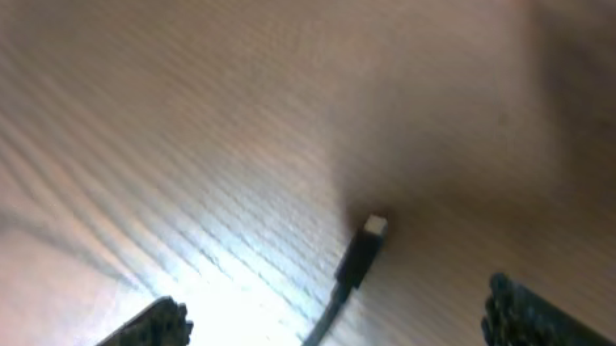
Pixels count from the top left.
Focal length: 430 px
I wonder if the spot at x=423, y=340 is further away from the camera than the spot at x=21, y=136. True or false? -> false
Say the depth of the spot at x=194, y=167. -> 18.5 centimeters
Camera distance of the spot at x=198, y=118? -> 18.7 centimeters
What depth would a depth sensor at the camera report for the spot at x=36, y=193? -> 19.7 centimeters
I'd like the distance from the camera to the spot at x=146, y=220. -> 18.6 centimeters
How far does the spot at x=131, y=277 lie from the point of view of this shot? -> 18.5 centimeters
